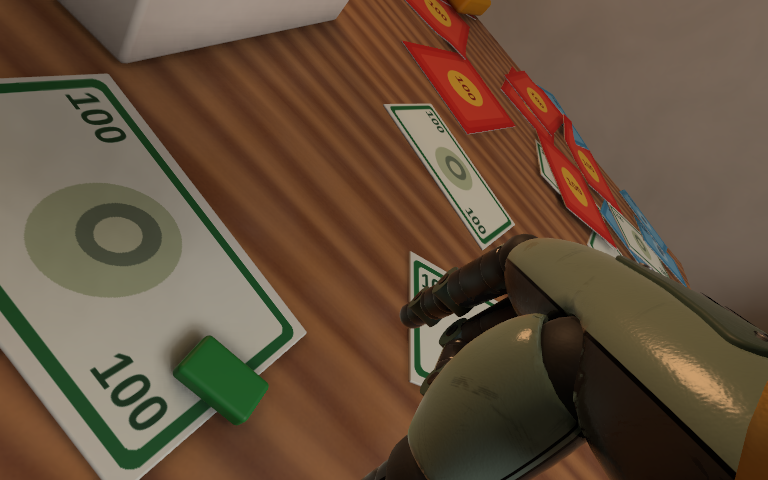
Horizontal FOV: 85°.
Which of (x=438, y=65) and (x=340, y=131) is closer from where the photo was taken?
(x=340, y=131)

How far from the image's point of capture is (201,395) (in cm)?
21.3

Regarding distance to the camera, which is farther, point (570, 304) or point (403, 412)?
point (403, 412)

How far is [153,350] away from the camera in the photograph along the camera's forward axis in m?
0.214

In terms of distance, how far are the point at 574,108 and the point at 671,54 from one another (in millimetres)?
359

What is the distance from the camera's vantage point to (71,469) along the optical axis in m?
0.174

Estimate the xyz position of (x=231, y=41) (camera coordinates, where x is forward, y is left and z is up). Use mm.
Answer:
(390, 142, 185)

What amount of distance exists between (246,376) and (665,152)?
1968 mm

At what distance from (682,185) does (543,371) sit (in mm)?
2087

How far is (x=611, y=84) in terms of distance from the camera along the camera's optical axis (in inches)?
65.03

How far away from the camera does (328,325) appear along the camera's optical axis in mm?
298

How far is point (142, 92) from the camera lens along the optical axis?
294 millimetres

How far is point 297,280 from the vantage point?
300 millimetres

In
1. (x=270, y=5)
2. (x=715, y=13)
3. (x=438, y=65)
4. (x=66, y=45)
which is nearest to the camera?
(x=66, y=45)

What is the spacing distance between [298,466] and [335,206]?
0.206 meters

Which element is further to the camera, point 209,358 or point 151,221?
point 151,221

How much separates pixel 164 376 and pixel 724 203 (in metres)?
2.153

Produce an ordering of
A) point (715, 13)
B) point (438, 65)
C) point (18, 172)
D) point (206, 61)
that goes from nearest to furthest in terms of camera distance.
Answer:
point (18, 172), point (206, 61), point (438, 65), point (715, 13)

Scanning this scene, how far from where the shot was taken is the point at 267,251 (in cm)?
29.6

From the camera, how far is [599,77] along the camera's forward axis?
5.427 feet

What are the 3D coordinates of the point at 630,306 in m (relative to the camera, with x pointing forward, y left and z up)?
(0.068, -0.040, -0.011)

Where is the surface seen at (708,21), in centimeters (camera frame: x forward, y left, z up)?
(145.5, -112.9, 76.0)

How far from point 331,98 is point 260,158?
15.3 cm
